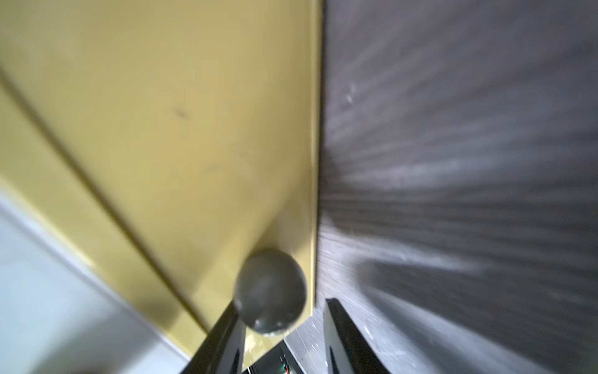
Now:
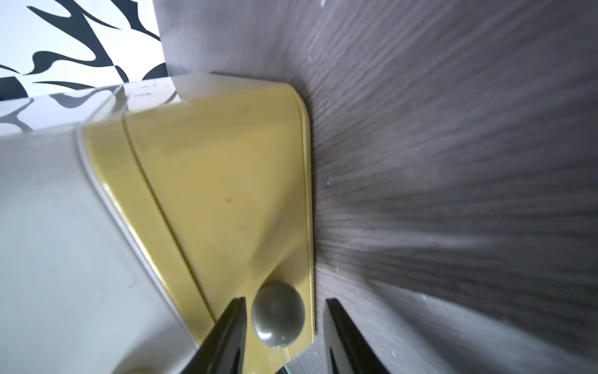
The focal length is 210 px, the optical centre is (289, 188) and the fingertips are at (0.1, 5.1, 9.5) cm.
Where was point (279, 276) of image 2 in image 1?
[272, 243]
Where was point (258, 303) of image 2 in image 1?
[244, 275]
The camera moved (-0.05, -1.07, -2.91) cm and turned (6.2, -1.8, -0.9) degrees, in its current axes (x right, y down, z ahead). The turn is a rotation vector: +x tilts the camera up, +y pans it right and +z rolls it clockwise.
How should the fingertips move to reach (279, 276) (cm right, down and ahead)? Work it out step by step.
In image 1: (272, 243)
Lens distortion: small
Without the rotation = (272, 243) rotated by (-6.2, 1.8, 0.9) degrees = (277, 268)
Parallax in y = 268 - 276 = -8 px, too small to triangulate
Estimated depth: about 11.4 cm
Right of the camera: about -0.6 cm
Down from the camera: about 4.5 cm
From the fingertips = (right, down, depth) - fingertips = (-0.6, 4.5, 11.4) - (0.1, 5.1, 9.5) = (-0.7, -0.6, 1.9) cm
Between the fingers? no
